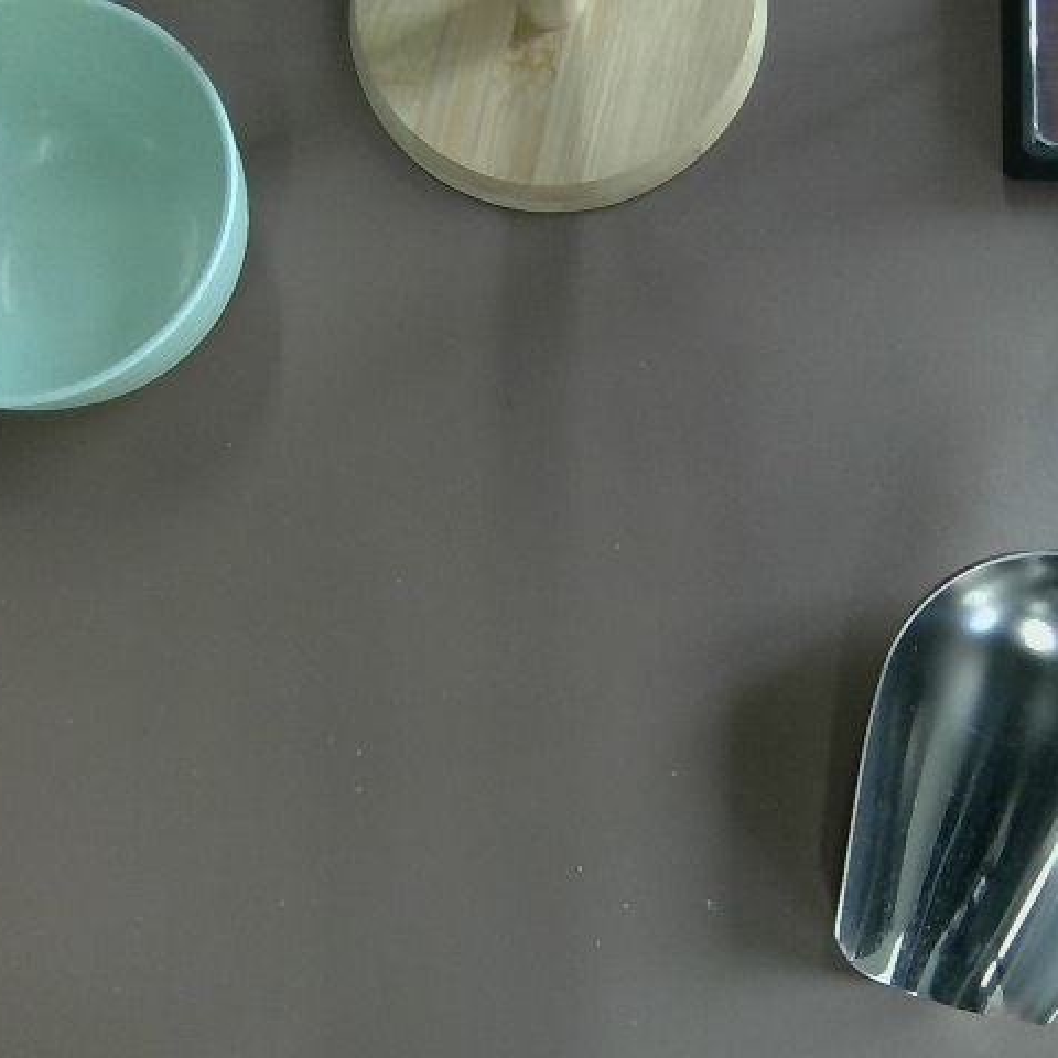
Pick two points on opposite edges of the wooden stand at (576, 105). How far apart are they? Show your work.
Actual size ≈ 13.0 cm
Edge pixels: (373, 105), (739, 105)
Size in the image = 739 - 373 = 366 px
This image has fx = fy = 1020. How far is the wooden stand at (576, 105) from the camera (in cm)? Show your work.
Depth = focal length * actual size / size in the image = 1020 * 13.0 / 366 = 36.2 cm
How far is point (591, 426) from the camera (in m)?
0.354
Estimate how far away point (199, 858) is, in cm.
33.9
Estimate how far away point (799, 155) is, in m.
0.364
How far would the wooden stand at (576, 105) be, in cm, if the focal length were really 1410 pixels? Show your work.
Depth = focal length * actual size / size in the image = 1410 * 13.0 / 366 = 50.1 cm
